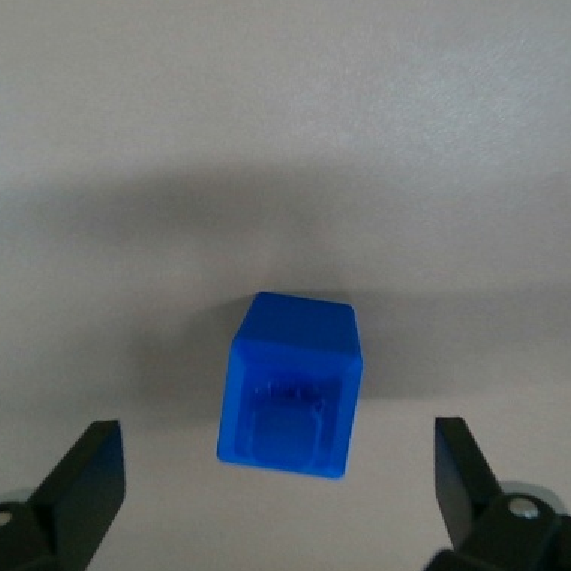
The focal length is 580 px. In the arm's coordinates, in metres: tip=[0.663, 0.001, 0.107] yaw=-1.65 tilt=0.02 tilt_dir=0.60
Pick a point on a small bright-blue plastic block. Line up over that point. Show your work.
Small bright-blue plastic block: pixel (294, 370)
Where the gripper would land: (294, 361)
Gap right in the image: about -0.001 m
Gap up in the image: about -0.003 m
Image right, in the arm's axes = (cos(yaw), sin(yaw)) = (cos(-1.65), sin(-1.65)) = (-0.079, -0.997)
Image up, in the arm's axes = (-sin(yaw), cos(yaw)) = (0.997, -0.079)
Move = gap right * image right + gap up * image up = -0.001 * (-0.079, -0.997) + (-0.003) * (0.997, -0.079) = (-0.003, 0.001) m
Target = tip + move = (0.663, 0.001) + (-0.003, 0.001) = (0.660, 0.002) m
Distance to move = sqrt((-0.003)^2 + 0.001^2) = 0.003 m
Lined up already (within 0.02 m)? 0.003 < 0.02, so yes
